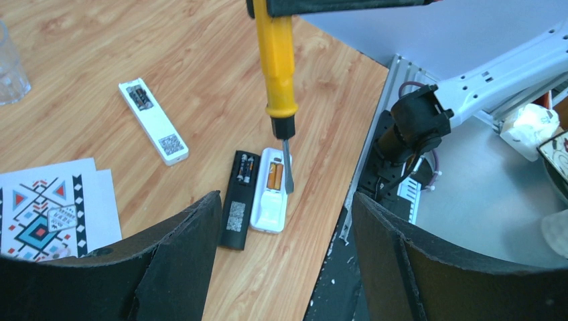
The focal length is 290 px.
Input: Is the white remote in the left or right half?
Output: Left
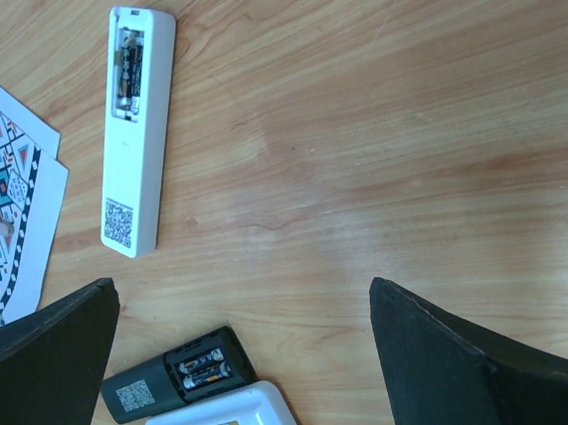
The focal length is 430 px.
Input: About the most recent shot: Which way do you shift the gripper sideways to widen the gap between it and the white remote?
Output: Right
